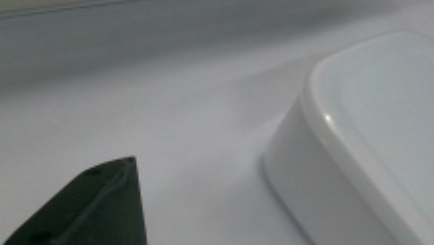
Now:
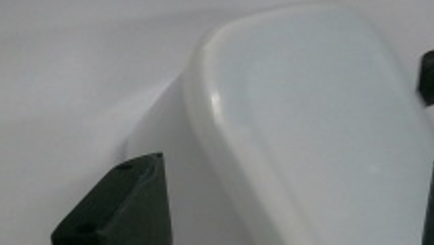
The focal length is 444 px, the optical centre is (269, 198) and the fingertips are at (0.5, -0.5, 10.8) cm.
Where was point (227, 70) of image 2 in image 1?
[330, 91]
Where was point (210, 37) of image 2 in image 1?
[314, 70]
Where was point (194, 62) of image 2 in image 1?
[305, 89]
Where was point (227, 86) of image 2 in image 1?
[331, 102]
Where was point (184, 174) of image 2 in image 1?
[309, 166]
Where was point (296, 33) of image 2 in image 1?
[377, 59]
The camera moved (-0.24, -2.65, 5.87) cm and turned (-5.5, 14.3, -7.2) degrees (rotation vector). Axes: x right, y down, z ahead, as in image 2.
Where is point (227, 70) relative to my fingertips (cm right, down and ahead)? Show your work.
Same point in image 1: (330, 91)
Lens distortion: small
Without the rotation = (330, 91) rotated by (5.5, -14.3, 7.2) degrees = (235, 47)
Parallax in y = 47 - 70 = -23 px
Pixels from centre = 47 - 198 = -151 px
Depth = (focal length * move down - pixels from centre * move ahead) / parallax = (444 * (-2.65) - (-151) * 5.87) / (-23) = (-1176.6 - (-886.37)) / (-23) = -290.23 / (-23) = 12.6 cm
Right of the camera = (x - centre x) * depth / focal length = (227 - 269) * 12.6 / 444 = -1.2 cm
Down from the camera = (y - centre y) * depth / focal length = (70 - 198) * 12.6 / 444 = -3.6 cm
From the fingertips = (right, down, depth) - fingertips = (-1.2, -3.6, 12.6) - (0.5, -0.5, 10.8) = (-1.7, -3.1, 1.8) cm
Would the fingertips close on that exact spot? no
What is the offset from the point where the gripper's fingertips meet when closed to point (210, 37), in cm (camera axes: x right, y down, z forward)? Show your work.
Same point in image 1: (314, 70)
Lens distortion: small, but the point shifts too little to triangulate reliably
Estimated depth ~ 11.9 cm
Right of the camera = (x - centre x) * depth / focal length = (210 - 269) * 11.9 / 444 = -1.6 cm
Down from the camera = (y - centre y) * depth / focal length = (37 - 198) * 11.9 / 444 = -4.3 cm
From the fingertips = (right, down, depth) - fingertips = (-1.6, -4.3, 11.9) - (0.5, -0.5, 10.8) = (-2.1, -3.8, 1.1) cm
Would the fingertips close on that exact spot? no
